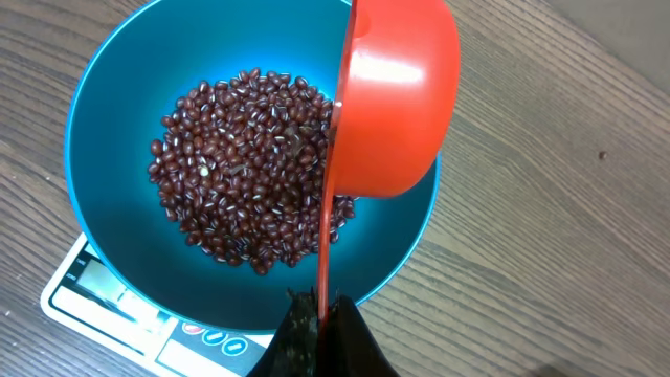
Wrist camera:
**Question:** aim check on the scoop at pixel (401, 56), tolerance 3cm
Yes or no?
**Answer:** No

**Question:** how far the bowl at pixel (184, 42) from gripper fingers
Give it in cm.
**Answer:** About 16cm

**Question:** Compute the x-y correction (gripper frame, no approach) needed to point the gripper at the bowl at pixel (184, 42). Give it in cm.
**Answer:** Left 8cm / up 7cm

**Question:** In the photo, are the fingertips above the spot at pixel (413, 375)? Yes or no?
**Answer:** Yes

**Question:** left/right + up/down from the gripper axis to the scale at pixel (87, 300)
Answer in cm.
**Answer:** Left 15cm / down 8cm

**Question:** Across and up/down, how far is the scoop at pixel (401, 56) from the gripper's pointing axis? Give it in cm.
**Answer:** Right 2cm / up 7cm

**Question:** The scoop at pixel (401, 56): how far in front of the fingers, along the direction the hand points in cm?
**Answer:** About 2cm

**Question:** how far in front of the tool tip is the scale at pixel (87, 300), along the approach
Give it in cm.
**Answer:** About 9cm

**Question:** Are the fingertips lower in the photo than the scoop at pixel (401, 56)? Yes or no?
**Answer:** Yes

